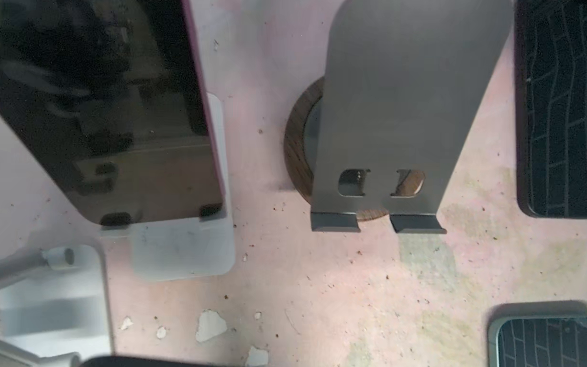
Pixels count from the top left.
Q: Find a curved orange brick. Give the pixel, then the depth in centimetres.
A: There isn't a curved orange brick in this view.
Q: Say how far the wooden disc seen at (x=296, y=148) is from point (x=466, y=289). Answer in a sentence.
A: The distance of the wooden disc seen at (x=296, y=148) from point (x=466, y=289) is about 13.9 cm.
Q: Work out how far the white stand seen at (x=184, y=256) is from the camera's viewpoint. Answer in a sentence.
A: The white stand seen at (x=184, y=256) appears at a camera distance of 19.1 cm.
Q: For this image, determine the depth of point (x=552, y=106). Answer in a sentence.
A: Point (x=552, y=106) appears at a camera distance of 23.1 cm.
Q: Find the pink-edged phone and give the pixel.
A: (x=50, y=68)
